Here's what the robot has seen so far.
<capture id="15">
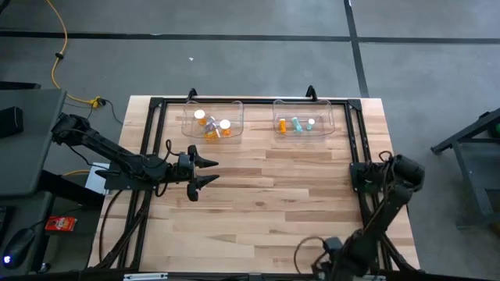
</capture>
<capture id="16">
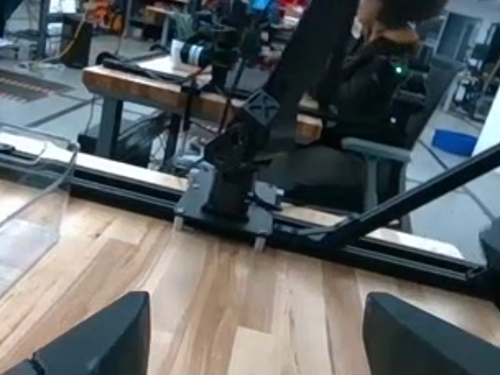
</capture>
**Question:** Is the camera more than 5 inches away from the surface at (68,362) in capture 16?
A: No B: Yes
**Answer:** A

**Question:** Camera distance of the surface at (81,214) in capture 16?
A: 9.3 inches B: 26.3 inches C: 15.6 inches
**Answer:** B

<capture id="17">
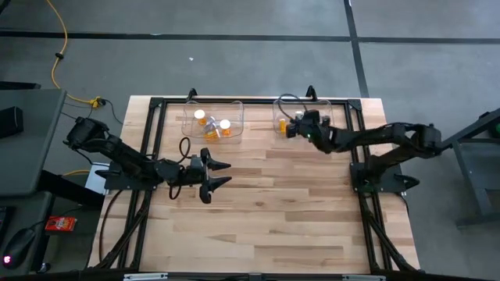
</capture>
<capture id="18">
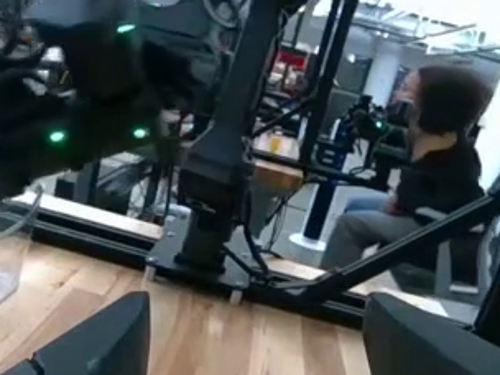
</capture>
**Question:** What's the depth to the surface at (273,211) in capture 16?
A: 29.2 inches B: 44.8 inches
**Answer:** A

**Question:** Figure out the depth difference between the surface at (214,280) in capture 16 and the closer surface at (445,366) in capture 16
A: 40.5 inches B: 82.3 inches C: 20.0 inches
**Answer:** C

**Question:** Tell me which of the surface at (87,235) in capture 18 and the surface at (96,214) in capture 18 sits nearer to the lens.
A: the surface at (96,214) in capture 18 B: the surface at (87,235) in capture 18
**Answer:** B

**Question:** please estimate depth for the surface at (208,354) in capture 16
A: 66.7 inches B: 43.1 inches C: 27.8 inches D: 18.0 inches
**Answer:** D

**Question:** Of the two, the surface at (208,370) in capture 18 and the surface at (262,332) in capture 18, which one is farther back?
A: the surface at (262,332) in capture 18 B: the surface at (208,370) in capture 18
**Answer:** A

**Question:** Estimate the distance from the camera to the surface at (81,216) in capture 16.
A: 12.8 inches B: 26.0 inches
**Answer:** B

